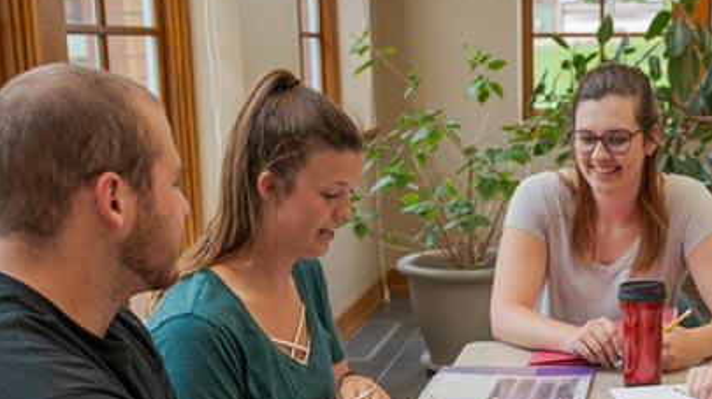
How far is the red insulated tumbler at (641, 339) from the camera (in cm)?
217.2
